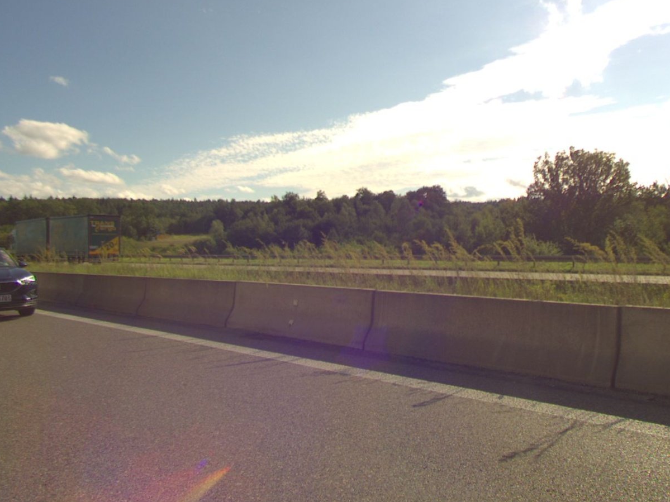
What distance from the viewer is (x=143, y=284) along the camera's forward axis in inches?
520

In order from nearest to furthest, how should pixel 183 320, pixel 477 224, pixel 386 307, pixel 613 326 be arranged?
pixel 613 326, pixel 386 307, pixel 183 320, pixel 477 224

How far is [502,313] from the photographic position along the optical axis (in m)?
6.66

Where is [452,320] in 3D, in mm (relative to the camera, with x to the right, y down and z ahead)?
(1543, 875, 7154)

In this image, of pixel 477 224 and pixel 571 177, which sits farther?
pixel 477 224

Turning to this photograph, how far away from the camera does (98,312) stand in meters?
14.1

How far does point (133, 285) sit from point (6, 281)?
112 inches

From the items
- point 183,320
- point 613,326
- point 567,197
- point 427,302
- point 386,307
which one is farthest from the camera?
point 567,197

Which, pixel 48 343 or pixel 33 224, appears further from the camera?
pixel 33 224

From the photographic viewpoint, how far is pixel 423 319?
7.49m

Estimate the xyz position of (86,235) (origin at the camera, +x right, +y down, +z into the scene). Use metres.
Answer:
(-18.98, -1.20, 44.59)

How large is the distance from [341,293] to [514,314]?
9.65ft

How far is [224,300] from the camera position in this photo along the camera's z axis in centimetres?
1084

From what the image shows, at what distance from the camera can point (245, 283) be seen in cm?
1044

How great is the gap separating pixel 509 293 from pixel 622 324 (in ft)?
5.27

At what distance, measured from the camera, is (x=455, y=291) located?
307 inches

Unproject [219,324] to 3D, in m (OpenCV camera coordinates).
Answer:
(-2.12, 1.32, 10.62)

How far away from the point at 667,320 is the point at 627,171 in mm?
69251

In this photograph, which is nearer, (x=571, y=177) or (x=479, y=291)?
(x=479, y=291)

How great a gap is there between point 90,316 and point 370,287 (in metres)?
7.16

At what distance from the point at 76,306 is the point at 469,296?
11977 mm

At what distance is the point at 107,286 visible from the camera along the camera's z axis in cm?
1459

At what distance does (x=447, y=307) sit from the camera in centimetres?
724
